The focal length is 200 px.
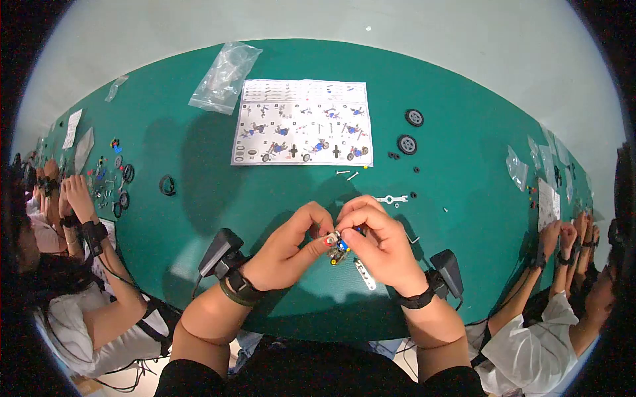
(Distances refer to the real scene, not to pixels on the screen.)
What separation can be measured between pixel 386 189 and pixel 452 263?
159mm

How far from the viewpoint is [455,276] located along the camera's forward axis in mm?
205

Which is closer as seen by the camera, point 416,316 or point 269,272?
point 269,272

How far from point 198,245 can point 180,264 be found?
2.35 inches

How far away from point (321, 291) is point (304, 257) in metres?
0.116

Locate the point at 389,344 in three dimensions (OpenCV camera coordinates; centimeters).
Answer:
(17.6, 38.2, 39.1)

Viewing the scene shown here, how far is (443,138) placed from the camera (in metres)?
0.335

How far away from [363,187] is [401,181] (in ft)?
0.225

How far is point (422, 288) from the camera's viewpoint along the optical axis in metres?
0.213

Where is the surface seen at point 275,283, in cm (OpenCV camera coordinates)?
(-5.0, 10.1, 21.0)

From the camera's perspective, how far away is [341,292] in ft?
0.961

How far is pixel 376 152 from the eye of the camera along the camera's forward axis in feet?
1.070

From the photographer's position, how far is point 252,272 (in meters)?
0.212

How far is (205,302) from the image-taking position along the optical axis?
22.1 cm

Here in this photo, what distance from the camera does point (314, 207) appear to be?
0.717 feet

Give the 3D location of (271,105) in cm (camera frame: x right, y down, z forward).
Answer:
(-8.6, -15.6, 32.9)

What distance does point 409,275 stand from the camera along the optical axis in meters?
0.210

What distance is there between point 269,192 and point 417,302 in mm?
264

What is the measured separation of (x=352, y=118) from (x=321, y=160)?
0.322 ft
